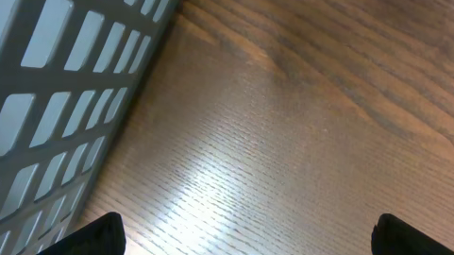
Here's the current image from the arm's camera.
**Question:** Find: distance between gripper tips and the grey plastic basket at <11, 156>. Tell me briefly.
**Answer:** Around 93 millimeters to the grey plastic basket at <11, 156>.

